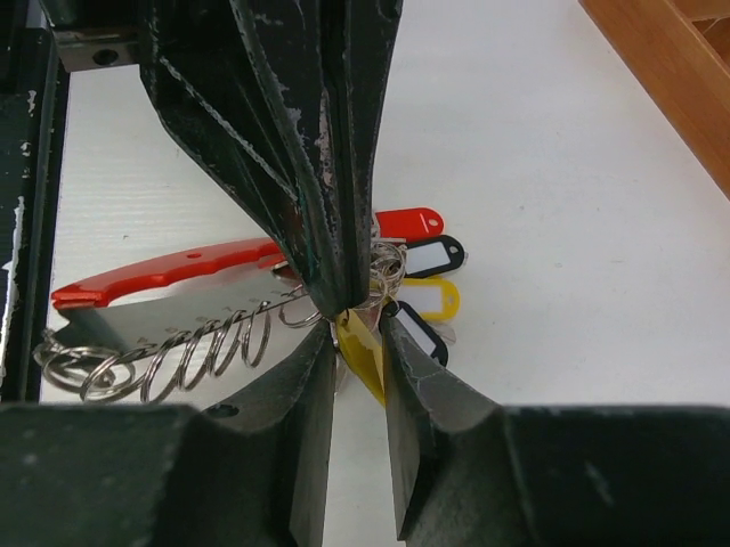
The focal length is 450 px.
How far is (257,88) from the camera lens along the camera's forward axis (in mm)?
107

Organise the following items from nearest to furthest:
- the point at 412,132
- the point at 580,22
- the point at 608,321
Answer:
1. the point at 608,321
2. the point at 412,132
3. the point at 580,22

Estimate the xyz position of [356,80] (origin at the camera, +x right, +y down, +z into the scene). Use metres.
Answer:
(-0.002, -0.042, 0.096)

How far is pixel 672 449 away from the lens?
0.103 feet

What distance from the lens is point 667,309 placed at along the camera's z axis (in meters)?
0.279

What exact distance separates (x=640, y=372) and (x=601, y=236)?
0.290ft

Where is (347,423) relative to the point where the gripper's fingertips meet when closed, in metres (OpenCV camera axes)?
(-0.007, 0.055, 0.066)

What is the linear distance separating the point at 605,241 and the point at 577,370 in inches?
3.67

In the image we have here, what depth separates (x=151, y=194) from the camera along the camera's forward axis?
239 mm

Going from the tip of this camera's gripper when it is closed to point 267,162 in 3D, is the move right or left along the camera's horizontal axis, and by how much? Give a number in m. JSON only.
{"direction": "left", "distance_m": 0.023}

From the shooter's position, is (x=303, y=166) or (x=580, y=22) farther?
(x=580, y=22)

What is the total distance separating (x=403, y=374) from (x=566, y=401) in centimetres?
18.7

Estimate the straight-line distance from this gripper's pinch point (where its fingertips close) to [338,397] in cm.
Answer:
8.3

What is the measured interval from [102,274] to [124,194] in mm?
53

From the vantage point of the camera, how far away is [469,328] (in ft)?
0.810

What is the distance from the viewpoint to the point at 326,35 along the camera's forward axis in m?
0.091

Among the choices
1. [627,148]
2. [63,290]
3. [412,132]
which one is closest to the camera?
[63,290]

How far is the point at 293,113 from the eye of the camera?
9.1 cm

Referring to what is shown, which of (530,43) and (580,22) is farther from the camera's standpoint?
(580,22)

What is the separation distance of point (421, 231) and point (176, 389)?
0.152 meters

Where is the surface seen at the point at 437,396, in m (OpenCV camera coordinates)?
(0.013, 0.022, 0.082)

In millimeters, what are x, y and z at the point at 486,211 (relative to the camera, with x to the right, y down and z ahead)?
(76, -40, 279)

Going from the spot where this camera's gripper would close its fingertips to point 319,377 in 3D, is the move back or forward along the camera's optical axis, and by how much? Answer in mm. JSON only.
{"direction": "back", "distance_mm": 58}

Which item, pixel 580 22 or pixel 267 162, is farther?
pixel 580 22

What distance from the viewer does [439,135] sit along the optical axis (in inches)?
11.58

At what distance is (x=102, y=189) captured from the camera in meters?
0.235

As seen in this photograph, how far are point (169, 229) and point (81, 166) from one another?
6.0 cm
